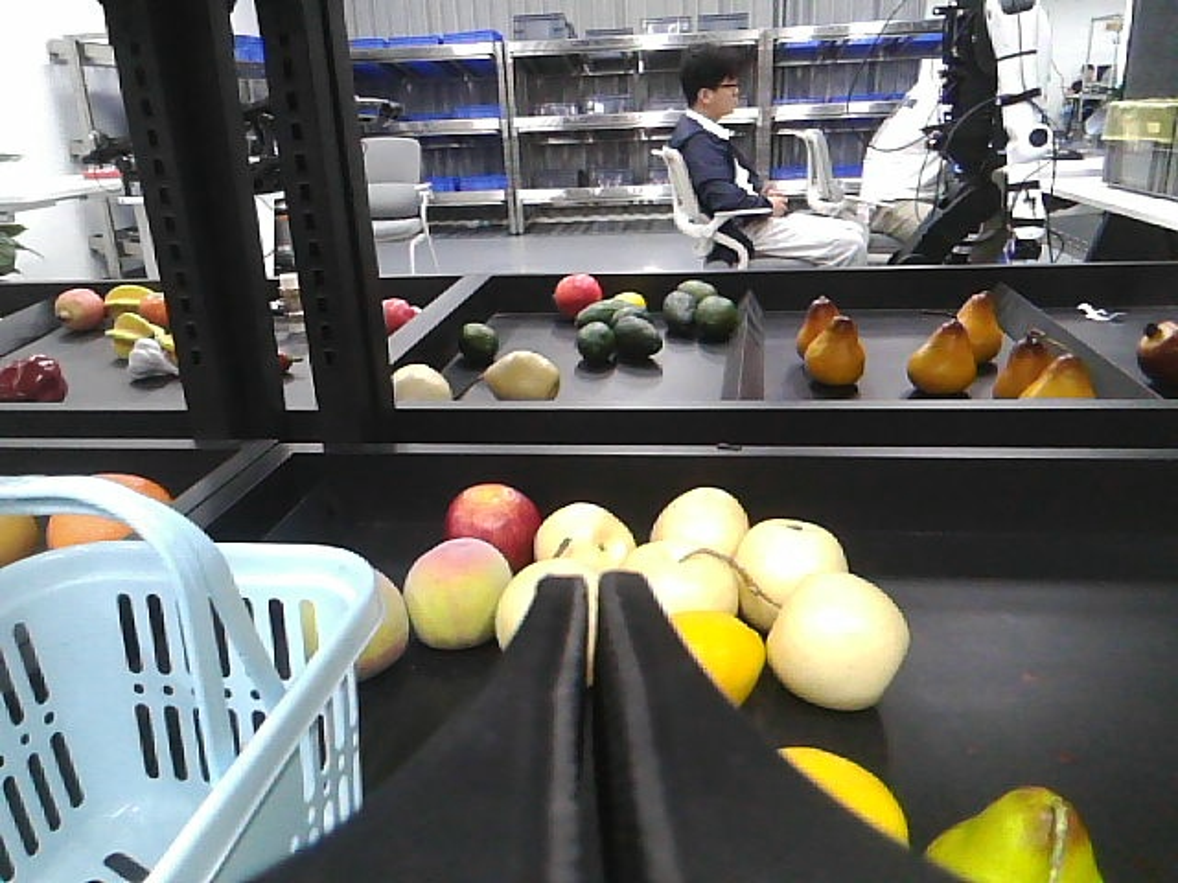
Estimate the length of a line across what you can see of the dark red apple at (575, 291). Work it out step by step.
Actual size: about 8.0 cm
Edge pixels: (555, 305), (595, 279)
Size in the image = sqrt((595 - 555)^2 + (305 - 279)^2) = 48 px
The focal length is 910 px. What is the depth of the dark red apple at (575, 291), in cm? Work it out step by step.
Distance from the camera = focal length * actual size / size in the image = 910 * 8.0 / 48 = 151.7 cm
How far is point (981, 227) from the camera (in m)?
2.423
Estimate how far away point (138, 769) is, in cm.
49.7
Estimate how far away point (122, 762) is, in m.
0.494
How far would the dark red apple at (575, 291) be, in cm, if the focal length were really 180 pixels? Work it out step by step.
Distance from the camera = focal length * actual size / size in the image = 180 * 8.0 / 48 = 30.0 cm
